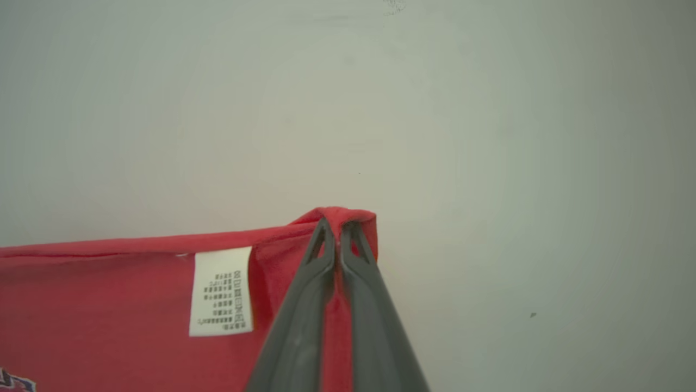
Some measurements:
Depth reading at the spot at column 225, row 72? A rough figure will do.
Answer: 10 inches
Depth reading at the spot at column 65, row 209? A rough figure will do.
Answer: 10 inches
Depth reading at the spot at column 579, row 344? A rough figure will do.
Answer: 9 inches
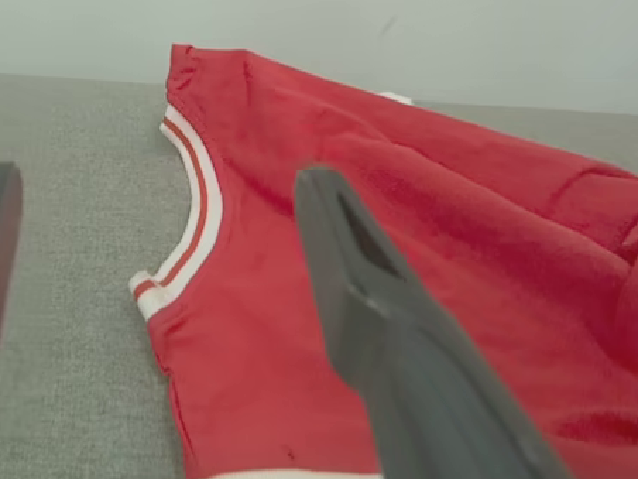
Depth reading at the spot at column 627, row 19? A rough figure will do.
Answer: 29 inches
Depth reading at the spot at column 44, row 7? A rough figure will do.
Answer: 22 inches
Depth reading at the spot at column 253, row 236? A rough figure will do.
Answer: 12 inches
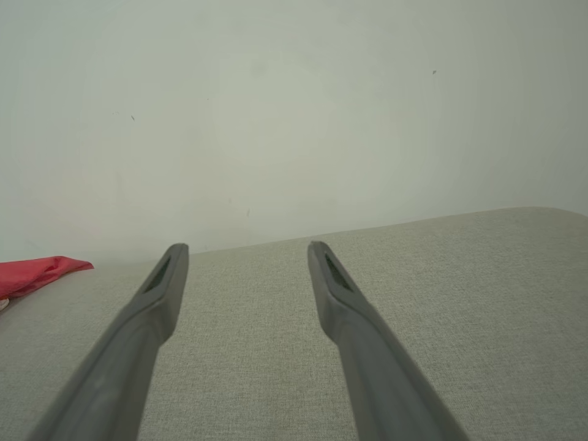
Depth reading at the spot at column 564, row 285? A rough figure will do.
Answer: 12 inches
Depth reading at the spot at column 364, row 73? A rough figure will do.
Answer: 22 inches
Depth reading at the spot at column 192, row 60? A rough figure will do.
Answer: 22 inches
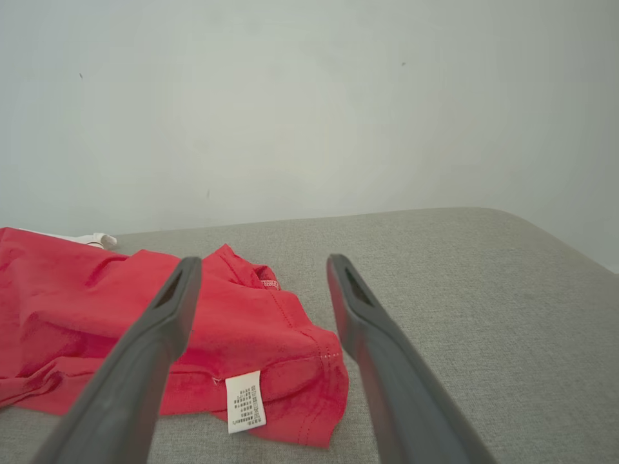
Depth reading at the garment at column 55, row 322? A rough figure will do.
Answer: 9 inches
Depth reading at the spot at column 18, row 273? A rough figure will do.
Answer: 11 inches
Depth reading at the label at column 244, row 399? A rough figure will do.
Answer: 8 inches
